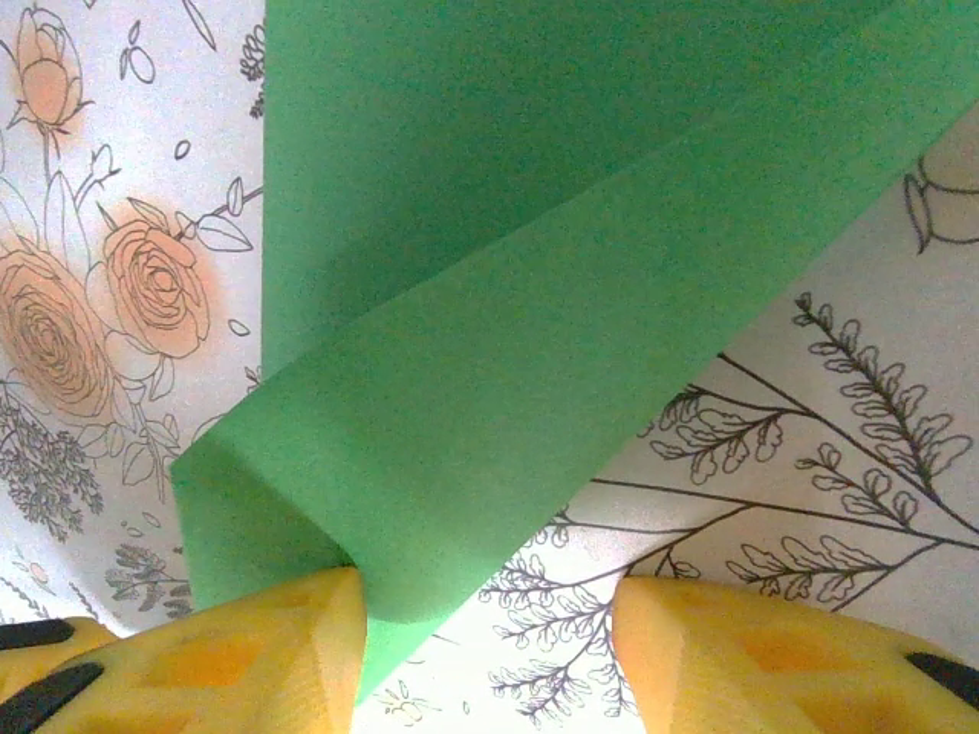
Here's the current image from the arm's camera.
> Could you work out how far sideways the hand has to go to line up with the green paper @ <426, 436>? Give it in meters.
0.011 to the left
